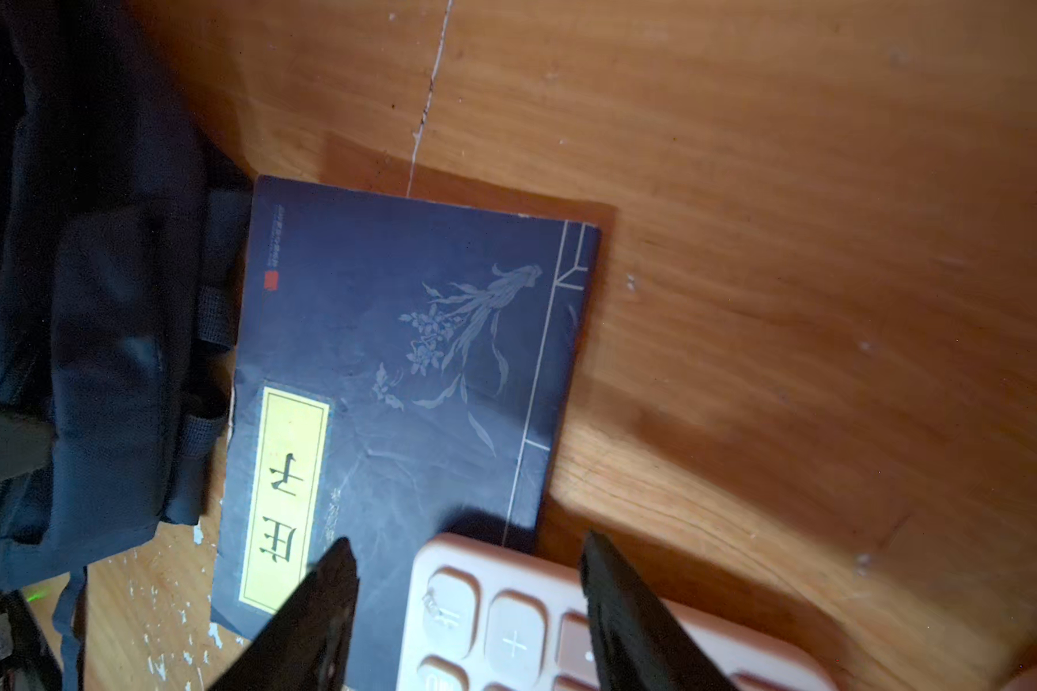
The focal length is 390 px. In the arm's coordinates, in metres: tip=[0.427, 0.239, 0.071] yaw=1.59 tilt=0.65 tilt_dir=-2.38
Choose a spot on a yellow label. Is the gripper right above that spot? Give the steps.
Yellow label: pixel (286, 498)
Where the gripper would land: (522, 490)
Error right in the picture ≈ -0.099 m
Error up in the picture ≈ -0.015 m
Picture right, in the arm's axes = (cos(yaw), sin(yaw)) = (cos(1.59), sin(1.59)) = (-0.019, 1.000)
Picture up, in the arm's axes = (-sin(yaw), cos(yaw)) = (-1.000, -0.019)
Move = error right · picture right + error up · picture up = -0.099 · (-0.019, 1.000) + (-0.015) · (-1.000, -0.019) = (0.017, -0.099) m
New position = tip + move = (0.427, 0.239) + (0.017, -0.099) = (0.444, 0.140) m
Length of the move = √(0.017² + (-0.099)²) = 0.100 m
Lined up (within 0.02 m)? 0.100 ≥ 0.02, so no
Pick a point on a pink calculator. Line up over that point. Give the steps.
Pink calculator: pixel (529, 622)
Where the gripper would land: (522, 490)
Error right in the picture ≈ 0.006 m
Error up in the picture ≈ -0.032 m
Picture right, in the arm's axes = (cos(yaw), sin(yaw)) = (cos(1.59), sin(1.59)) = (-0.019, 1.000)
Picture up, in the arm's axes = (-sin(yaw), cos(yaw)) = (-1.000, -0.019)
Move = error right · picture right + error up · picture up = 0.006 · (-0.019, 1.000) + (-0.032) · (-1.000, -0.019) = (0.032, 0.007) m
New position = tip + move = (0.427, 0.239) + (0.032, 0.007) = (0.459, 0.246) m
Length of the move = √(0.032² + 0.007²) = 0.033 m
Lined up before the move (within 0.02 m)? 0.033 ≥ 0.02, so no
